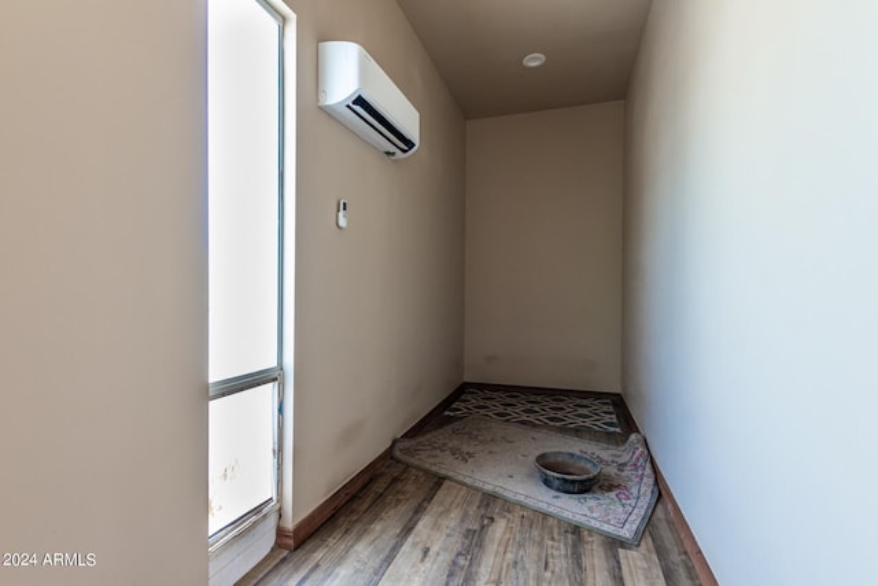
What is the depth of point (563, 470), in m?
2.410
